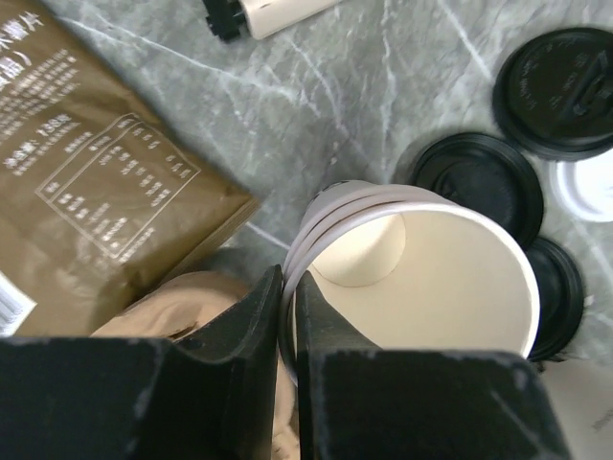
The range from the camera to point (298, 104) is 25.7 centimetres.
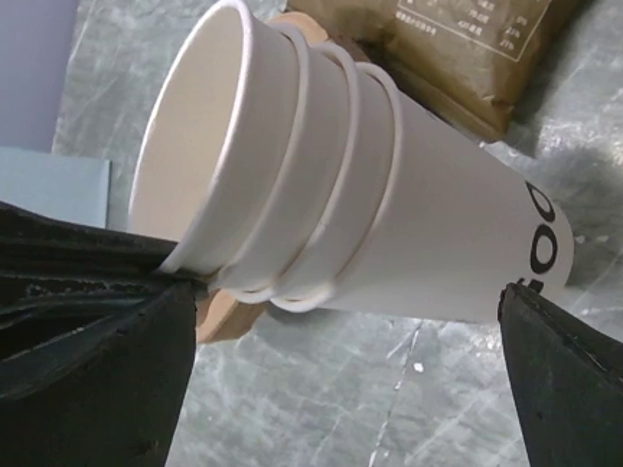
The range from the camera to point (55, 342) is 10.6 centimetres.
